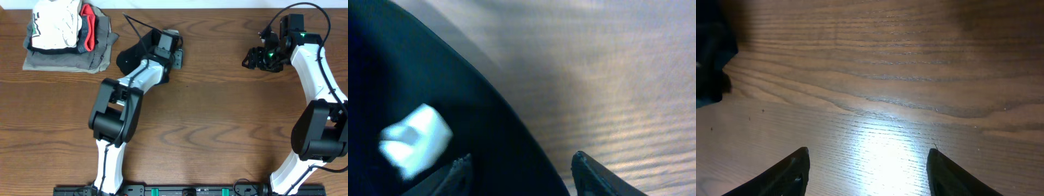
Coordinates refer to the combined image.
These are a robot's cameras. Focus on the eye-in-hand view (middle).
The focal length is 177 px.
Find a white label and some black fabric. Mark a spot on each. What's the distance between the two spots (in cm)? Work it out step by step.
White label: at (413, 138), depth ~ 11.0 cm
Black fabric: at (429, 81), depth ~ 12.8 cm
Difference across the image ~ 3.7 cm
Depth difference = 12.8 - 11.0 = 1.8 cm
Total distance = sqrt(difference across the image**2 + depth difference**2) = sqrt(3.7**2 + 1.8**2) = 4.1 cm
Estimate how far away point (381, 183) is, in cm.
11.3
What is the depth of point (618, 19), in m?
0.154
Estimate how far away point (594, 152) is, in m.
0.127
